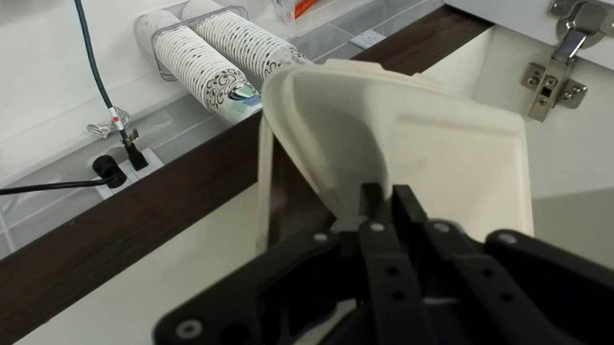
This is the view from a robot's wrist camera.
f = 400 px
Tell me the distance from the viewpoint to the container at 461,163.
I'd say 7.4 inches.

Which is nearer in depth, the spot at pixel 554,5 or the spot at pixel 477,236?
It looks like the spot at pixel 477,236 is nearer.

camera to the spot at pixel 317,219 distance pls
7.6 inches or so.

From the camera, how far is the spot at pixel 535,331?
2.9 inches from the camera.

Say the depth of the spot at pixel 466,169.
I'd estimate 7.4 inches.

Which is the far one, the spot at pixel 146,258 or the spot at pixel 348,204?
The spot at pixel 146,258 lies farther out.

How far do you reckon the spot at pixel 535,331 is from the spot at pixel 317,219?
~4.9 inches

